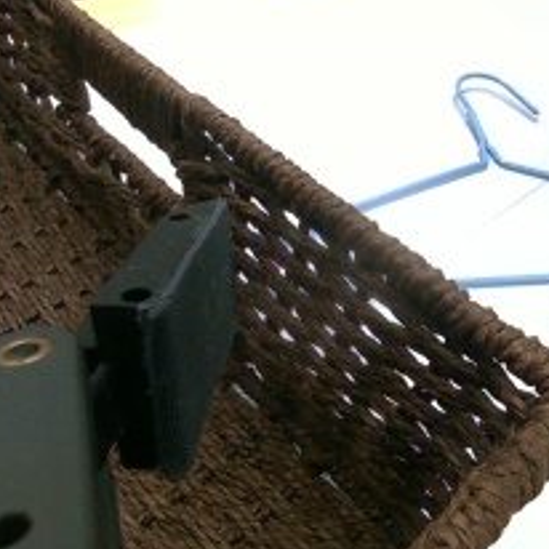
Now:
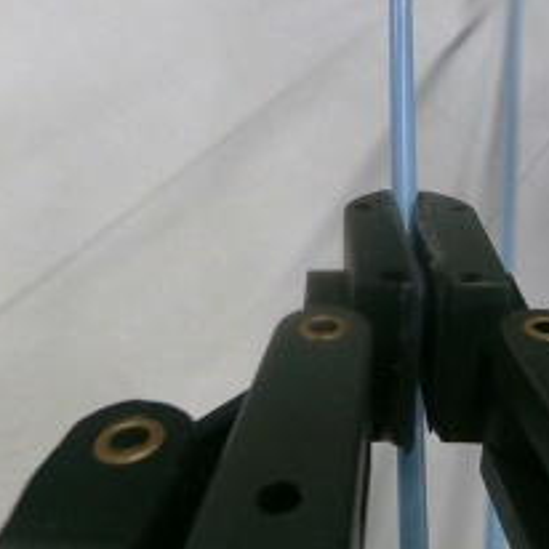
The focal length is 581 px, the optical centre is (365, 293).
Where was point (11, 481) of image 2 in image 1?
hidden
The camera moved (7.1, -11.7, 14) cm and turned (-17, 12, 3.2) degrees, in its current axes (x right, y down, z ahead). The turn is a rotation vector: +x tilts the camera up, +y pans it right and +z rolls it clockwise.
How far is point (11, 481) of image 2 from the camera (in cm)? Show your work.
In image 1: hidden, so can't triangulate
Depth by eye ≈ 14.3 cm
